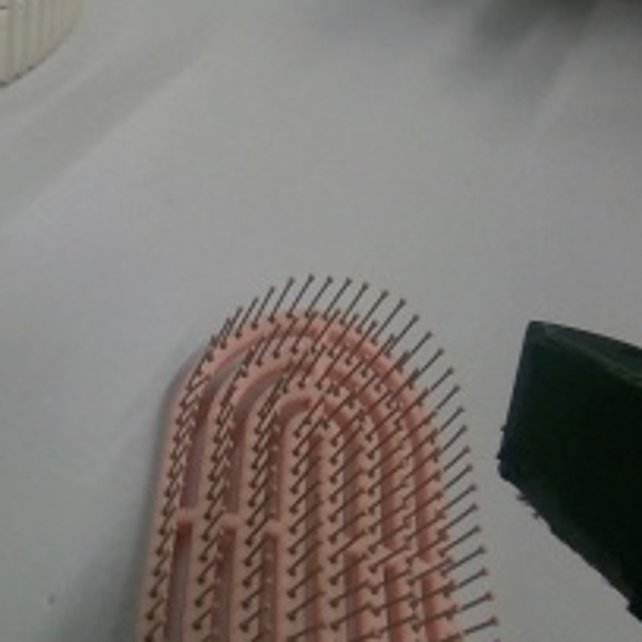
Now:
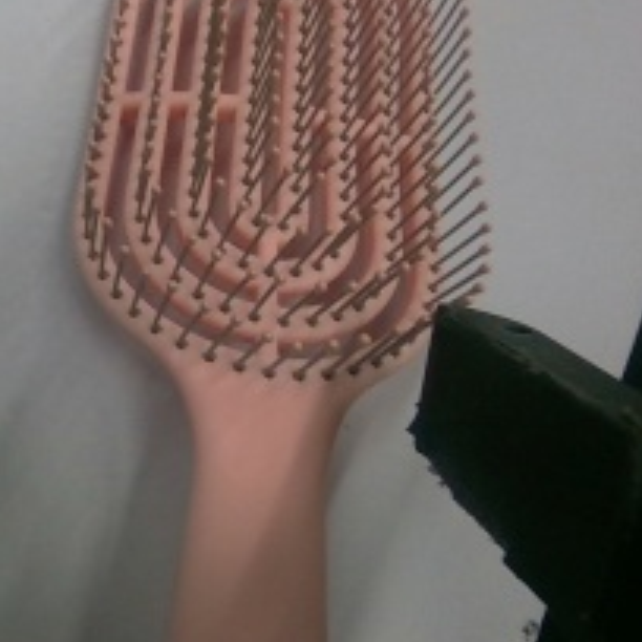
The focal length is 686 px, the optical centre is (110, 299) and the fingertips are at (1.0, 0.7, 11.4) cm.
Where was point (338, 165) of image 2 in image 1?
[370, 600]
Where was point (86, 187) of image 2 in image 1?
[147, 606]
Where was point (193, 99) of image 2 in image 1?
[242, 523]
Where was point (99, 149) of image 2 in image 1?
[160, 567]
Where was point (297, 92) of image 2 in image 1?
[330, 523]
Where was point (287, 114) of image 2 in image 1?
[323, 547]
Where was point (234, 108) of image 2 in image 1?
[277, 536]
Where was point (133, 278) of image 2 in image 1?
out of view
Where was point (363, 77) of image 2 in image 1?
[386, 507]
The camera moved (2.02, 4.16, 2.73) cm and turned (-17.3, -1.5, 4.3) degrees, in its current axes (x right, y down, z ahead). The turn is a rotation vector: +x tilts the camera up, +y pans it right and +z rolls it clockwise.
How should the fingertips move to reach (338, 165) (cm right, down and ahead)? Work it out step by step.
Same point in image 1: (370, 600)
Lens distortion: small
With the camera's turn undone = (370, 600) rotated by (17.3, 1.5, -4.3) degrees = (383, 359)
Shift in y = 359 - 165 = 194 px
Pixels from centre = 359 - 299 = 60 px
Depth = (focal length · move down - pixels from centre · move ahead) / shift = (686 · 4.16 - 60 · 2.73) / 194 = (2853.76 - 163.8) / 194 = 2689.96 / 194 = 13.9 cm
Right of the camera = (x - centre x) · depth / focal length = (338 - 110) · 13.9 / 686 = 4.6 cm
Down from the camera = (y - centre y) · depth / focal length = (165 - 299) · 13.9 / 686 = -2.7 cm
Offset = (right, down, depth) - fingertips = (4.6, -2.7, 13.9) - (1.0, 0.7, 11.4) = (3.6, -3.4, 2.5) cm
Would closing now pinch that exact spot? no
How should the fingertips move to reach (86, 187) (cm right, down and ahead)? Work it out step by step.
Same point in image 1: (147, 606)
Lens distortion: small
With the camera's turn undone = (147, 606) rotated by (17.3, 1.5, -4.3) degrees = (175, 378)
Shift in y = 378 - 187 = 191 px
Pixels from centre = 378 - 299 = 79 px
Depth = (focal length · move down - pixels from centre · move ahead) / shift = (686 · 4.16 - 79 · 2.73) / 191 = (2853.76 - 215.67) / 191 = 2638.09 / 191 = 13.8 cm
Right of the camera = (x - centre x) · depth / focal length = (86 - 110) · 13.8 / 686 = -0.5 cm
Down from the camera = (y - centre y) · depth / focal length = (187 - 299) · 13.8 / 686 = -2.3 cm
Offset = (right, down, depth) - fingertips = (-0.5, -2.3, 13.8) - (1.0, 0.7, 11.4) = (-1.5, -3.0, 2.4) cm
Would closing now pinch that exact spot? no
